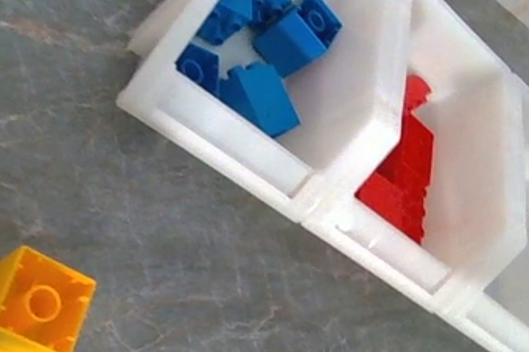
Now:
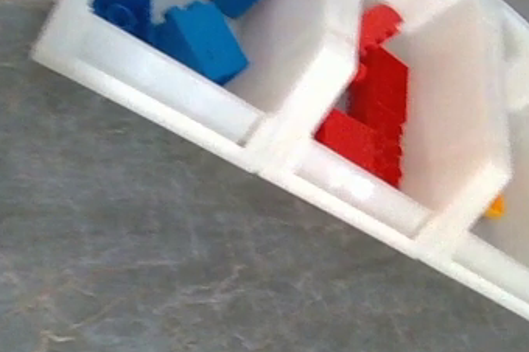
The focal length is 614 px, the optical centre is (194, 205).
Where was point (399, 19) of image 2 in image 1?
[428, 89]
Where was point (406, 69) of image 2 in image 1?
[432, 135]
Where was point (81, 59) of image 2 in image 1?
[160, 109]
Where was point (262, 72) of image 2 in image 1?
[309, 131]
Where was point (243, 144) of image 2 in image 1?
[292, 196]
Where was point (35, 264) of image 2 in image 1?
[102, 291]
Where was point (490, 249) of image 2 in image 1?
[500, 310]
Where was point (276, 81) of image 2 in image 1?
[324, 141]
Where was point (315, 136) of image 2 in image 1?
[356, 194]
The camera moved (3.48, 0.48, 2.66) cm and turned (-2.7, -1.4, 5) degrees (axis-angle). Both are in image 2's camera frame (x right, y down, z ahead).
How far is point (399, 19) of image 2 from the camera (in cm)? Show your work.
Match in image 1: (428, 89)
Lens distortion: small
With the camera's turn undone = (428, 89) rotated by (2.7, 1.4, -5) degrees = (435, 36)
Shift in x = 435 − 399 = 36 px
Pixels from centre = 435 − 194 = 241 px
Depth = (focal length × move right − pixels from centre × move ahead) / shift = (614 × 3.48 − 241 × 2.66) / 36 = (2136.72 − 641.06) / 36 = 1495.66 / 36 = 41.5 cm
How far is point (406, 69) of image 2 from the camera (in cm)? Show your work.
Match in image 1: (432, 135)
Lens distortion: small
With the camera's turn undone = (432, 135) rotated by (2.7, 1.4, -5) degrees = (443, 83)
Shift in x = 443 − 406 = 37 px
Pixels from centre = 443 − 194 = 249 px
Depth = (focal length × move right − pixels from centre × move ahead) / shift = (614 × 3.48 − 249 × 2.66) / 37 = (2136.72 − 662.34) / 37 = 1474.38 / 37 = 39.8 cm
